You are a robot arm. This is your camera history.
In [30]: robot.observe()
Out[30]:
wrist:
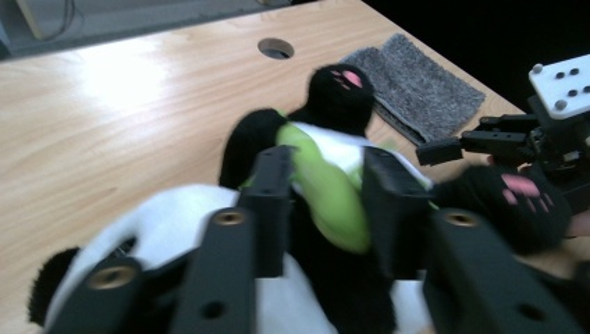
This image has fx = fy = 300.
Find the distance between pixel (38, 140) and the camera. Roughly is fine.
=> Close to 0.25 meters.
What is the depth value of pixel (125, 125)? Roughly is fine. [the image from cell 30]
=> Close to 0.27 meters.
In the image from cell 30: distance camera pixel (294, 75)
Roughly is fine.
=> 0.37 meters.
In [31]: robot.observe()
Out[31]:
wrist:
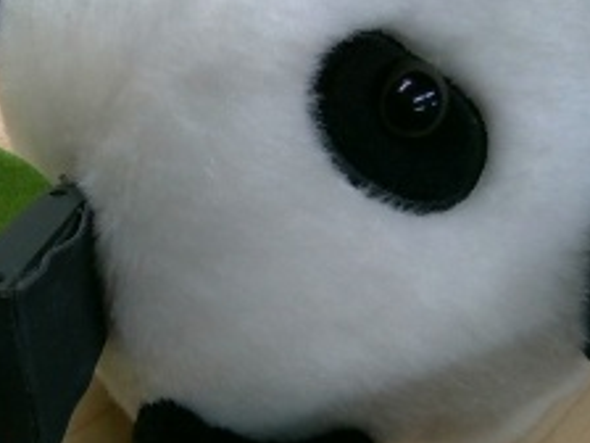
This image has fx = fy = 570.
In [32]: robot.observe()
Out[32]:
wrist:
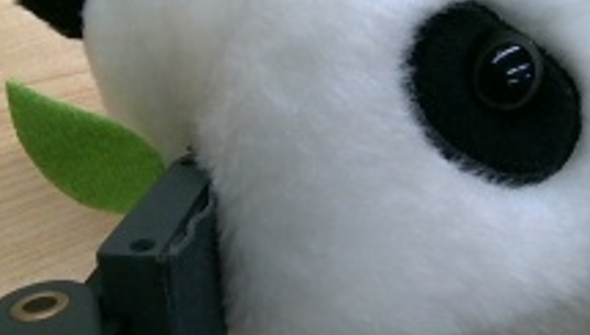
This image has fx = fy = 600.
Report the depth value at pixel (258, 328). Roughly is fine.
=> Close to 0.09 meters.
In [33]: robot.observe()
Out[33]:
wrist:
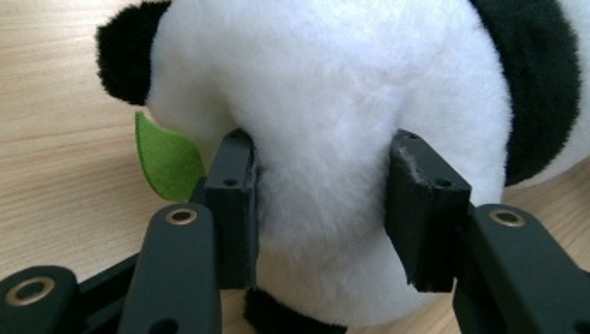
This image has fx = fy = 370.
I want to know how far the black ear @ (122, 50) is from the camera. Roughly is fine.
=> Around 0.12 meters.
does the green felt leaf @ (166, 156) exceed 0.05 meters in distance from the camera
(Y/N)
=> Y
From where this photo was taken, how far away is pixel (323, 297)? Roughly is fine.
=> The camera is 0.12 meters from pixel (323, 297).
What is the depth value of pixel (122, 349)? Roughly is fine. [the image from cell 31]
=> Its depth is about 0.09 meters.
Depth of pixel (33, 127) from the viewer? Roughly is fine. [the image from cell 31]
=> Roughly 0.09 meters from the viewpoint.
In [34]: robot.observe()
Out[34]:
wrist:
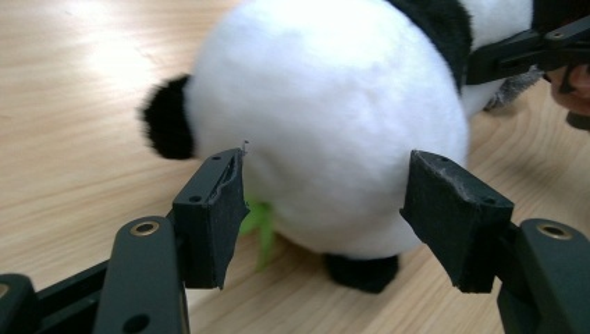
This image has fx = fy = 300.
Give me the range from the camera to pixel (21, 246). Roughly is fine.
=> It's roughly 0.13 meters from the lens.
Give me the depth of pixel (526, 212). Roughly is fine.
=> 0.24 meters.
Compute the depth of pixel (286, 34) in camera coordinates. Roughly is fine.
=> The depth is 0.11 meters.
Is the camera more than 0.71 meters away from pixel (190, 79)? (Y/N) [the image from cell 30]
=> N
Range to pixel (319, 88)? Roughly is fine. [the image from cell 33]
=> 0.10 meters or so.
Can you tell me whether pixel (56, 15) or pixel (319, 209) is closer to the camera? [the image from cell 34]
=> pixel (319, 209)
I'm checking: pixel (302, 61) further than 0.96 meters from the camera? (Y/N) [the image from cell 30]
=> N
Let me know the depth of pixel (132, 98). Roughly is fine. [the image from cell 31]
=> 0.08 meters.
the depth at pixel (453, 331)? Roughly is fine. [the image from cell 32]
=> 0.09 meters, roughly.
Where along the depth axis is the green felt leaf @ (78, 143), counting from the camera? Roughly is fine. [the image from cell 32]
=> The green felt leaf @ (78, 143) sits about 0.13 meters away.
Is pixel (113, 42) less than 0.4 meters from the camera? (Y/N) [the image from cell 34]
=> Y
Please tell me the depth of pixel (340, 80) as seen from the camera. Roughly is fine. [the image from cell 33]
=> I'd say 0.10 meters.
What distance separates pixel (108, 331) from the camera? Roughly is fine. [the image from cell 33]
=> 0.06 meters from the camera.
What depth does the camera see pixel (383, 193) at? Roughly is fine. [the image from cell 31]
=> Somewhere near 0.08 meters.
